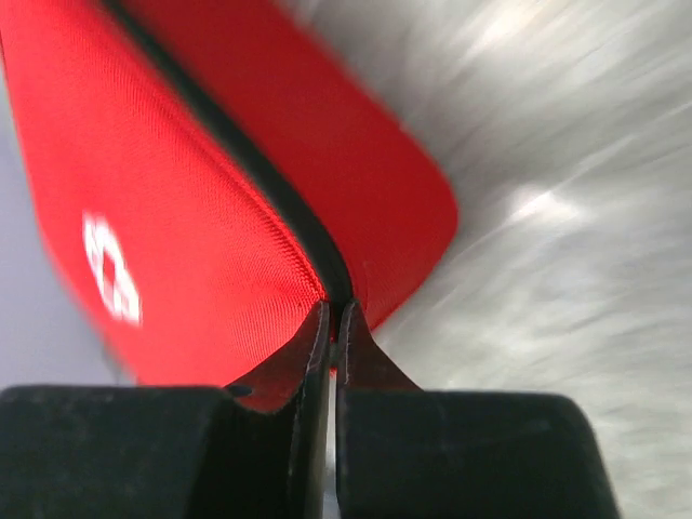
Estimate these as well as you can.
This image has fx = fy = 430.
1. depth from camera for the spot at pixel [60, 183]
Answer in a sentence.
It's about 213 mm away.
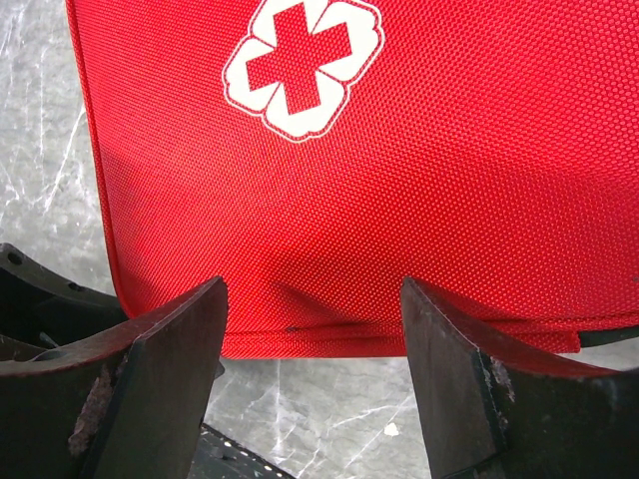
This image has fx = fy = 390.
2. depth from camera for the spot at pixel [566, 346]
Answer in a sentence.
It's about 130 mm away.
